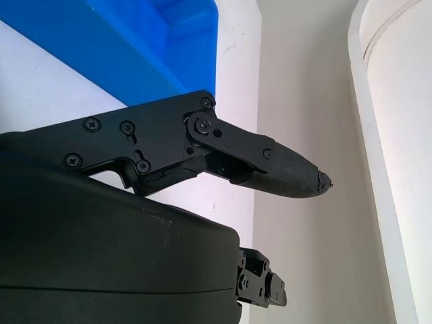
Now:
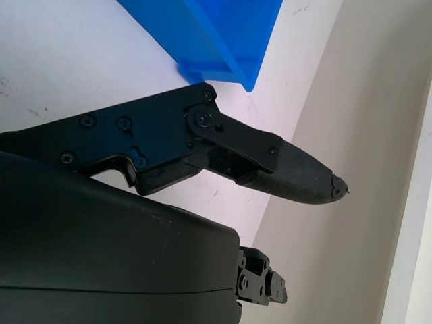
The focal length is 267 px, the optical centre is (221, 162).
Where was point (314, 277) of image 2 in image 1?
[318, 297]
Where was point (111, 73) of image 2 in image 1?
hidden
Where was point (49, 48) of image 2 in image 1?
[10, 123]
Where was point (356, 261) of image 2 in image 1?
[351, 267]
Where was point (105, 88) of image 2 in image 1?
hidden
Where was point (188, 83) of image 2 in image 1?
hidden
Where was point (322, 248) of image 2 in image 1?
[316, 264]
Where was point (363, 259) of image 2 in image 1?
[356, 263]
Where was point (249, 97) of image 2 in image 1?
hidden
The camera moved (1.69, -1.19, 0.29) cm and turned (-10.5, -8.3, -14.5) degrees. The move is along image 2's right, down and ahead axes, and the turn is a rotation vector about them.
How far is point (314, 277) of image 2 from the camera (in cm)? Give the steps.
Same point in image 1: (318, 297)
Lens distortion: small
Corrected for the turn = (318, 297) rotated by (10.5, 8.3, 14.5) degrees = (323, 269)
Shift in x = 323 - 314 = 9 px, too small to triangulate
Estimated depth ~ 48.1 cm
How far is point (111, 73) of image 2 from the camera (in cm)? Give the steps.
Same point in image 1: hidden, so can't triangulate
Estimated depth ~ 21.4 cm
